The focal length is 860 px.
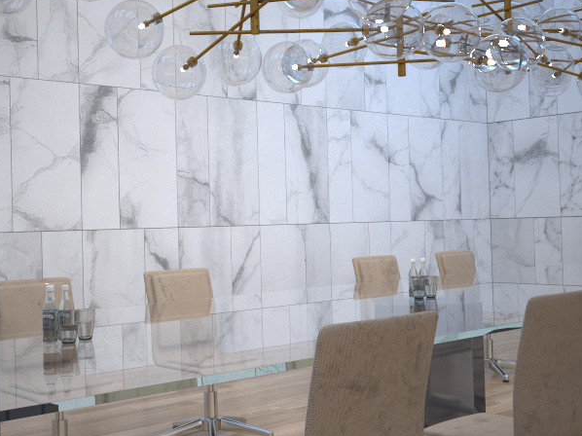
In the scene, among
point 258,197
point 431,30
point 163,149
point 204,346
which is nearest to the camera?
point 204,346

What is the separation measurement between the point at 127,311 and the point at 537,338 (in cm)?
216

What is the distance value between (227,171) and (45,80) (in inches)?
80.1

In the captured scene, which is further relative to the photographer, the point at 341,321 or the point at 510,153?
the point at 510,153

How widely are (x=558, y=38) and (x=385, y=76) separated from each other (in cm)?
453

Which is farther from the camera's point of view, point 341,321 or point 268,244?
point 268,244

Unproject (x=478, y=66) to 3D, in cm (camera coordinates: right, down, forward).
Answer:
(90, -73, 417)

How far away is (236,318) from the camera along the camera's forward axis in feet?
12.9

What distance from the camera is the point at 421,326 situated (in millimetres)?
2524

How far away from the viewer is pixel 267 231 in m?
8.70

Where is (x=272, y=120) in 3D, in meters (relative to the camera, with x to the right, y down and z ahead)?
(-0.19, -1.00, 8.78)

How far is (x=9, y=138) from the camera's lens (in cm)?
683

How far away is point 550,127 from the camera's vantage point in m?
10.7

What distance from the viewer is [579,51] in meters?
10.4

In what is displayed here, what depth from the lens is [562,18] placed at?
5519mm

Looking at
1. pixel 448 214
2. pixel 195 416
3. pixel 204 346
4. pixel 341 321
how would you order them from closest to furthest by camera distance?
1. pixel 204 346
2. pixel 341 321
3. pixel 195 416
4. pixel 448 214

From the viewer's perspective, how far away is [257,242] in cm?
860

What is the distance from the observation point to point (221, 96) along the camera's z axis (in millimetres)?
8328

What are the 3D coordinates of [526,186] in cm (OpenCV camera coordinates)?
(296, -40, 1098)

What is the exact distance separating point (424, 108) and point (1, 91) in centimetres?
540

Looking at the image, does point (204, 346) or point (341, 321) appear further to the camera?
point (341, 321)

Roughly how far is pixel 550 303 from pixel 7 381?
1.80 metres

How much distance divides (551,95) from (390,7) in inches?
141
